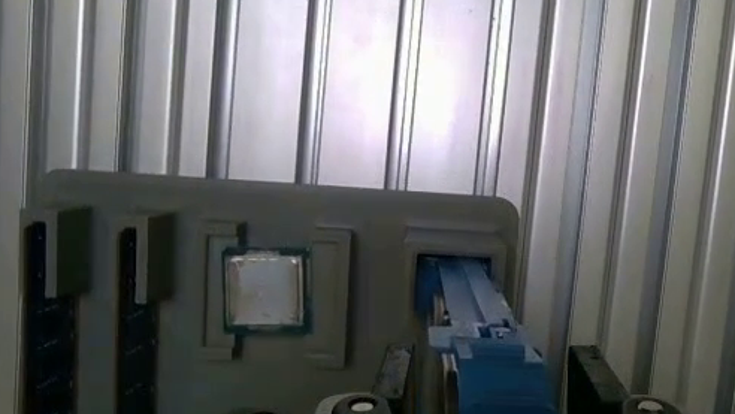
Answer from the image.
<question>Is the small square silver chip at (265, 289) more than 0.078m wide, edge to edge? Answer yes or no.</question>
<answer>No.</answer>
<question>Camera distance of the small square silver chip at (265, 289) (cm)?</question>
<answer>24.3cm.</answer>
